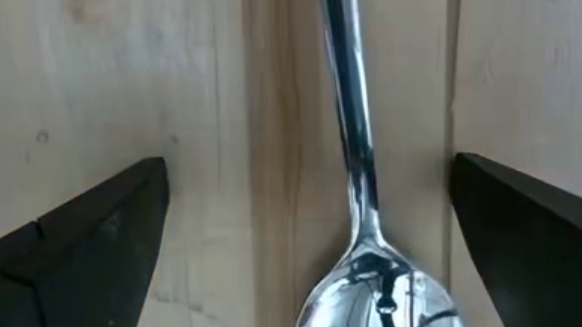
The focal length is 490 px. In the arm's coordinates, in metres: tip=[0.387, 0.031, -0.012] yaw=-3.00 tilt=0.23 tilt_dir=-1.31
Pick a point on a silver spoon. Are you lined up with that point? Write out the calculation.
Silver spoon: pixel (356, 193)
Going straight down, the gripper lands at: (322, 183)
Offset right in the image: about 0.006 m
Offset up in the image: about -0.001 m
Image right, in the arm's axes = (cos(yaw), sin(yaw)) = (cos(-3.00), sin(-3.00)) = (-0.990, -0.141)
Image up, in the arm's axes = (-sin(yaw), cos(yaw)) = (0.141, -0.990)
Move = offset right * image right + offset up * image up = 0.006 * (-0.990, -0.141) + (-0.001) * (0.141, -0.990) = (-0.006, 0.000) m
Goal = tip + move = (0.387, 0.031) + (-0.006, 0.000) = (0.381, 0.031) m
Length of the move = sqrt((-0.006)^2 + 0.000^2) = 0.006 m
Lined up (within 0.02 m)? 0.006 < 0.02, so yes
